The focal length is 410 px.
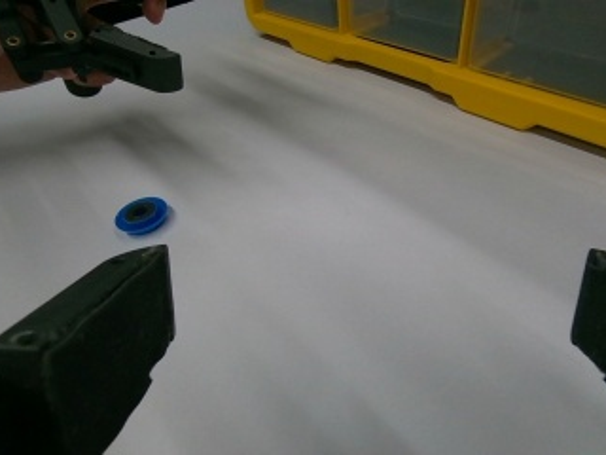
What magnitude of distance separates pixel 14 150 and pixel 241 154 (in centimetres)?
18.7

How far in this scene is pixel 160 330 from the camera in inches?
3.31

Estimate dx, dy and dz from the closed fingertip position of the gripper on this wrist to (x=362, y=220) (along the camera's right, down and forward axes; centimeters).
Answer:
(1.6, -1.0, 11.2)

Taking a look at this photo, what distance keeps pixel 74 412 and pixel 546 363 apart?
0.159m

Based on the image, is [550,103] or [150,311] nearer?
[150,311]

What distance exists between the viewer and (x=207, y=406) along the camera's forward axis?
0.162 m

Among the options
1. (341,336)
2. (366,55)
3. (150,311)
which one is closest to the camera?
(150,311)

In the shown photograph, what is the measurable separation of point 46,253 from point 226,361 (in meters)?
0.136

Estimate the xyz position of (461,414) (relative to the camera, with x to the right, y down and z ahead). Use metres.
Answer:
(0.057, 0.067, 0.144)

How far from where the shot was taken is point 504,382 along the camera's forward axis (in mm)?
150

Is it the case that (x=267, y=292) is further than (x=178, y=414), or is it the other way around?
(x=267, y=292)

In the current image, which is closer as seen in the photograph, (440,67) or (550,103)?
(550,103)

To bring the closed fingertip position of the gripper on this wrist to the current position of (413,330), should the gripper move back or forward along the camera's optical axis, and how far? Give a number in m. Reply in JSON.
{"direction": "forward", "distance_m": 0.060}

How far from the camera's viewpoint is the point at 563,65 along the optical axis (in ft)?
0.778

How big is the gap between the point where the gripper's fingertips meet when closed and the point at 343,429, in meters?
0.075

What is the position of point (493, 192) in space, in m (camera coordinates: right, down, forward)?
(0.108, -0.020, 0.226)

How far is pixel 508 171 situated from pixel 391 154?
2.84 inches

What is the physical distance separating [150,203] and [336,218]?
0.109m

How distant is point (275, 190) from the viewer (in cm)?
25.3

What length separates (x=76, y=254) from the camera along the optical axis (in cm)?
23.5

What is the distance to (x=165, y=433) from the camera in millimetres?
157

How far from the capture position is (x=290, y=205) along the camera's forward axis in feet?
0.789

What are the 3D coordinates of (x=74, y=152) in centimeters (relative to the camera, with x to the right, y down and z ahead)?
(-17.0, -5.6, 31.9)

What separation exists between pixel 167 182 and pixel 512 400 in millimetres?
228

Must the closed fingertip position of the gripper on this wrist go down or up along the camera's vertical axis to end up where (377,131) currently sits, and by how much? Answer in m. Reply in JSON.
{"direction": "up", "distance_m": 0.074}

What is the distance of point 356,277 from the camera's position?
196mm

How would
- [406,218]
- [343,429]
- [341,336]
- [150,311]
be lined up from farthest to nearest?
[406,218] → [341,336] → [343,429] → [150,311]
